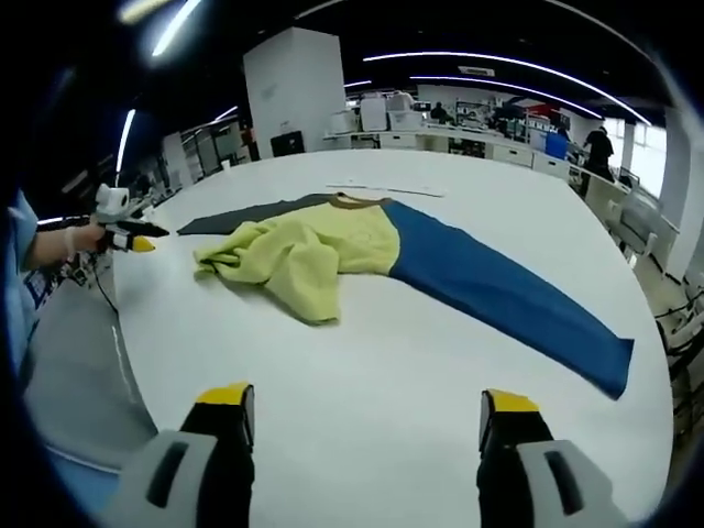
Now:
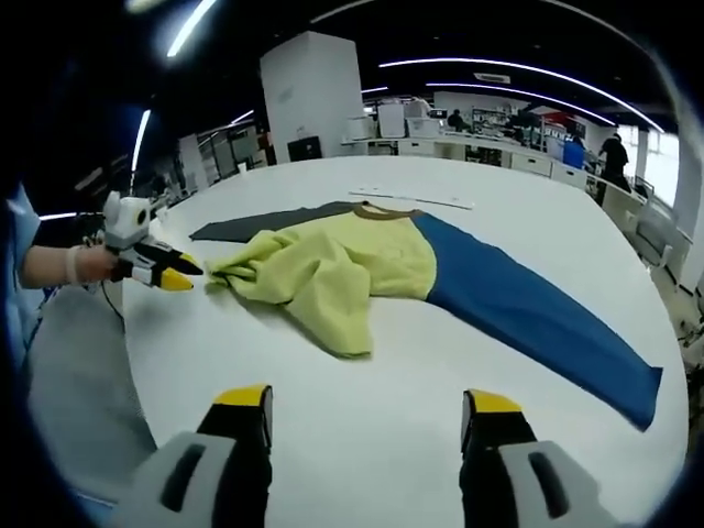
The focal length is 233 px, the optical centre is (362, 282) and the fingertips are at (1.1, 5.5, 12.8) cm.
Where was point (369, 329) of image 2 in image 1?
[338, 302]
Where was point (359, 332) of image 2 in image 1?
[328, 304]
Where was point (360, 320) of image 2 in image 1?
[330, 295]
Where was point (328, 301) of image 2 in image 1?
[302, 279]
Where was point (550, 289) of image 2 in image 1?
[513, 267]
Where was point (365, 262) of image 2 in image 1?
[334, 244]
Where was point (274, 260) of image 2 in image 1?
[254, 246]
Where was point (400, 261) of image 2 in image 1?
[368, 243]
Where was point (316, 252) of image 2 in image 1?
[291, 237]
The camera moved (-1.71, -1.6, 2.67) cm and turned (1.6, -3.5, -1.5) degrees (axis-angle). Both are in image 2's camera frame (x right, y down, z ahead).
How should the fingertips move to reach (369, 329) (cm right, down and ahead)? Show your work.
In image 1: (338, 302)
Lens distortion: small
Corrected for the turn = (338, 302) rotated by (-1.6, 3.5, 1.5) degrees = (352, 308)
Shift in y = 308 - 329 = -21 px
Pixels from centre = 308 - 282 = 26 px
Depth = (focal length * move down - pixels from centre * move ahead) / shift = (233 * (-1.6) - 26 * 2.67) / (-21) = (-372.8 - 69.42) / (-21) = -442.22 / (-21) = 21.1 cm
Right of the camera = (x - centre x) * depth / focal length = (369 - 362) * 21.1 / 233 = 0.6 cm
Down from the camera = (y - centre y) * depth / focal length = (329 - 282) * 21.1 / 233 = 4.3 cm
Offset = (right, down, depth) - fingertips = (0.6, 4.3, 21.1) - (1.1, 5.5, 12.8) = (-0.5, -1.2, 8.3) cm
Between the fingers? no
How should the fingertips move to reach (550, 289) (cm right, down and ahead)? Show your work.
In image 1: (513, 267)
Lens distortion: too large to triangulate
Depth by eye ≈ 20.3 cm
Right of the camera ≈ 21.4 cm
Down from the camera ≈ 0.9 cm
Offset = (right, down, depth) - fingertips = (21.4, 0.9, 20.3) - (1.1, 5.5, 12.8) = (20.3, -4.6, 7.5) cm
Between the fingers? no
